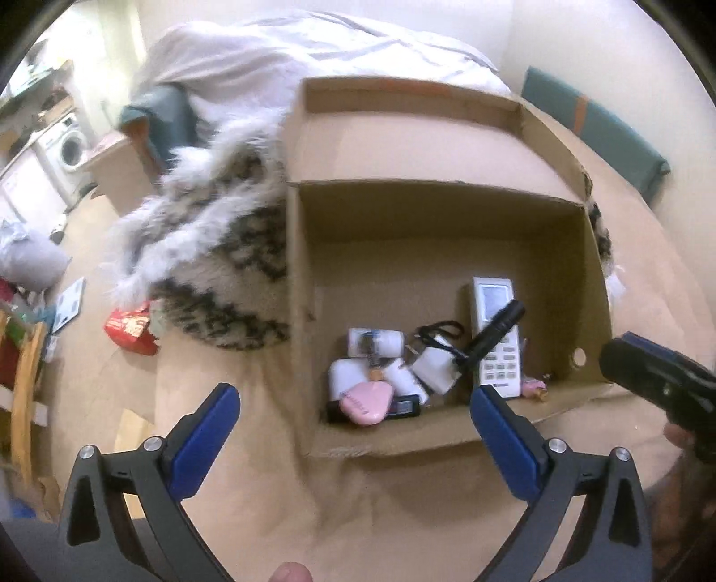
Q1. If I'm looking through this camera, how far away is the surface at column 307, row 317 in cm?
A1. Roughly 21.3 cm from the viewpoint.

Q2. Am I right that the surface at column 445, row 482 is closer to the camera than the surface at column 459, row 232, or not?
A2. Yes

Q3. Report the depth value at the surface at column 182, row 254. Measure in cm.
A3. Roughly 22.1 cm from the viewpoint.

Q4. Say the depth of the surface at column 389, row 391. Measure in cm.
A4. Roughly 21.4 cm from the viewpoint.

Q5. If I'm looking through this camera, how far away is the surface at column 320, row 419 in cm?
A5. The surface at column 320, row 419 sits about 21.7 cm away.

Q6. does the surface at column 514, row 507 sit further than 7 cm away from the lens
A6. Yes

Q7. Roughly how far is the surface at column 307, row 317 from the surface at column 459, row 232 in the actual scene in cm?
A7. Just about 17.9 cm.

